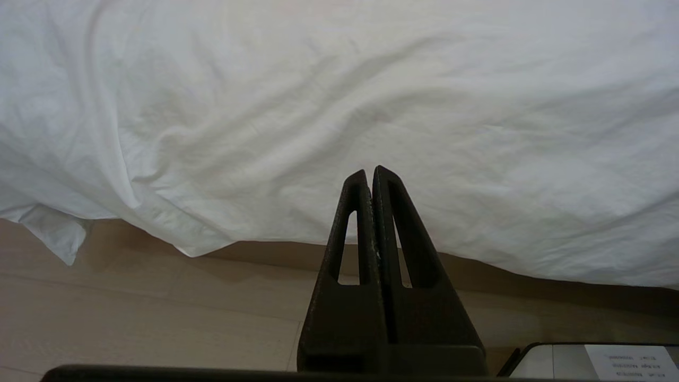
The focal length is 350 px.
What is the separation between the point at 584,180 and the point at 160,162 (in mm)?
502

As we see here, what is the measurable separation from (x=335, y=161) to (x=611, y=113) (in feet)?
0.932

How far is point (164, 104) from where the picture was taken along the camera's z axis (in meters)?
0.432

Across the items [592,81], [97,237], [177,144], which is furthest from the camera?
[97,237]

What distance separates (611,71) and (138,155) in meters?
0.545

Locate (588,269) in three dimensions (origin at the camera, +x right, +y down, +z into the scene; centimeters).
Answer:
(29.3, 8.7, 41.1)

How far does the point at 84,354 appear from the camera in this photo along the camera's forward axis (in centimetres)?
74.9

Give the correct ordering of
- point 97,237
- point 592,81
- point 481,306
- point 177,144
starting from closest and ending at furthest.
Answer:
point 592,81 < point 177,144 < point 481,306 < point 97,237

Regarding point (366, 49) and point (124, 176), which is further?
point (124, 176)

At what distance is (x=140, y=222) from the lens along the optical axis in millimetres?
495

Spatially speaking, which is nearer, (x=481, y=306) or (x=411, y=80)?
(x=411, y=80)

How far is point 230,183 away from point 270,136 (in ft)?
0.285

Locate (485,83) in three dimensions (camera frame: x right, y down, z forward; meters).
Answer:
(0.146, -0.114, 0.351)

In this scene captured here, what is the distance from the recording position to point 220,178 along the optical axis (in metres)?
0.445

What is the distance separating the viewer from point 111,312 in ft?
2.670

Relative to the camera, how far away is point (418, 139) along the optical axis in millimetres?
377

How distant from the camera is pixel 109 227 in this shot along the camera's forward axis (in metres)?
0.988

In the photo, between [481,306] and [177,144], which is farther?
[481,306]

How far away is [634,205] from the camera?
35.5cm

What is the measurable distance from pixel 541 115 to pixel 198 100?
0.380 metres

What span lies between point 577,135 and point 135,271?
0.963m

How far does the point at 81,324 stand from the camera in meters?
0.798

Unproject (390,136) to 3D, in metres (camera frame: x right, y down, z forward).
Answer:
(0.054, -0.066, 0.384)
